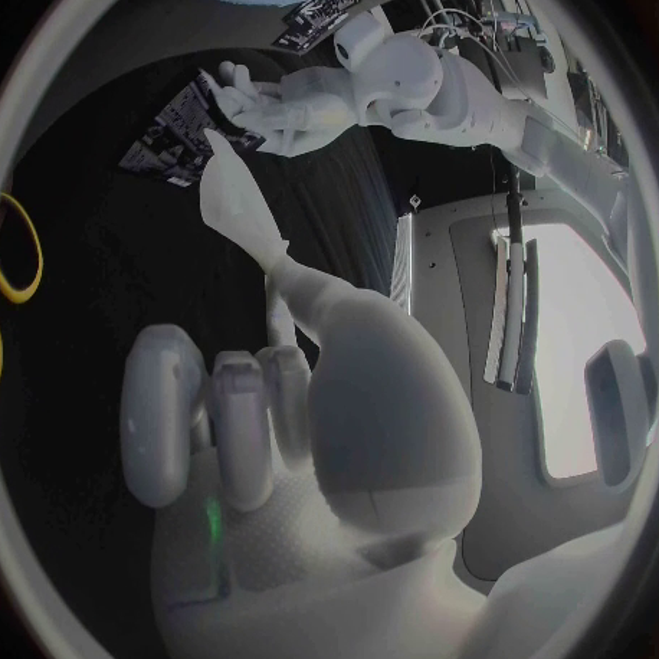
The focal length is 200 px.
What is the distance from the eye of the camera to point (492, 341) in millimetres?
413

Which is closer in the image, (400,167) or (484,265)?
(484,265)

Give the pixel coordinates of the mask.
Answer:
[235, 190]

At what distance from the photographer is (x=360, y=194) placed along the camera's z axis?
1.510m

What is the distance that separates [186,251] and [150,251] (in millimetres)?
104

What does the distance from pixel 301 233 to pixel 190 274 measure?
1.805ft

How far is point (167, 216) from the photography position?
375 millimetres

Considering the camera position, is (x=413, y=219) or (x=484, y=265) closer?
(x=484, y=265)

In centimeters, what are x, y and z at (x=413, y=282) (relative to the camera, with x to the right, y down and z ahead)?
(94.7, -42.1, 204.3)

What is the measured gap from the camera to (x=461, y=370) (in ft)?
4.208

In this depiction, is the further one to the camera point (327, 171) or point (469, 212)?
point (469, 212)

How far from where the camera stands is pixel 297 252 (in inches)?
33.28

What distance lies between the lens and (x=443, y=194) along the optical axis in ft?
7.607

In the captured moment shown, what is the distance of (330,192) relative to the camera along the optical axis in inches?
43.39

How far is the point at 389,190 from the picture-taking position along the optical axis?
8.194 ft

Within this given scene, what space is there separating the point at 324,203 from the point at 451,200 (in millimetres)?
2402

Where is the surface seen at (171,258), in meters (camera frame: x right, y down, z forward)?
(-0.418, -0.156, 0.397)

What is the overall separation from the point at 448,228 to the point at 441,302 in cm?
104.7
